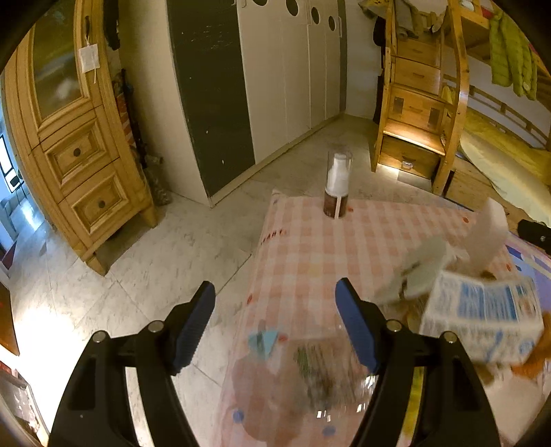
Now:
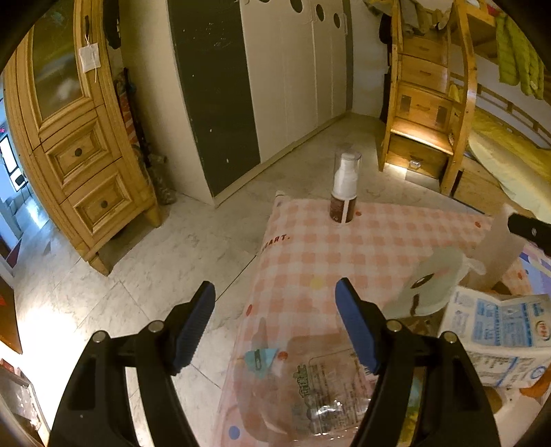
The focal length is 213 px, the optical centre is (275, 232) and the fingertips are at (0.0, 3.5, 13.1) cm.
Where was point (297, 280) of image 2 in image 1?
[294, 270]
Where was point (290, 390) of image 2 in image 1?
[290, 372]
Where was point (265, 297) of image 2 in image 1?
[265, 287]
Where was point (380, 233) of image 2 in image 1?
[371, 227]
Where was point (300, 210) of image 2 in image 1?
[296, 207]
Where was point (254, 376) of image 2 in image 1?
[257, 358]
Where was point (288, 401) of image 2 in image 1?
[289, 382]
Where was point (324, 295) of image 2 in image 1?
[321, 283]
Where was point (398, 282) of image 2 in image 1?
[389, 270]
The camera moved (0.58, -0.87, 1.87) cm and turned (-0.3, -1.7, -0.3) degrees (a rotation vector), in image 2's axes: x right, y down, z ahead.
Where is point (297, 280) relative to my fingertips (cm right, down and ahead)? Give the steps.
Match in image 1: (294, 270)
Lens distortion: small
Corrected for the turn = (294, 270) rotated by (0.3, 1.7, 0.3) degrees = (300, 269)
Shift in y = 269 - 280 = -11 px
Pixels from centre = 269 - 232 = 37 px
Depth = (focal length · move down - pixels from centre · move ahead) / shift = (213 · (-0.87) - 37 · 1.87) / (-11) = (-185.31 - 69.19) / (-11) = -254.5 / (-11) = 23.1 cm
Right of the camera = (x - centre x) · depth / focal length = (297 - 275) · 23.1 / 213 = 2.4 cm
Down from the camera = (y - centre y) · depth / focal length = (280 - 232) · 23.1 / 213 = 5.2 cm
Offset = (right, down, depth) - fingertips = (2.4, 5.2, 23.1) - (0.0, 3.5, 13.1) = (2.4, 1.7, 10.0) cm
Between the fingers? no
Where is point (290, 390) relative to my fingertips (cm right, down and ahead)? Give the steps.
Match in image 1: (290, 372)
Lens distortion: too large to triangulate
Estimated depth ≈ 14.2 cm
Right of the camera ≈ 1.3 cm
Down from the camera ≈ 13.3 cm
Offset = (right, down, depth) - fingertips = (1.3, 13.3, 14.2) - (0.0, 3.5, 13.1) = (1.3, 9.8, 1.1) cm
Between the fingers? no
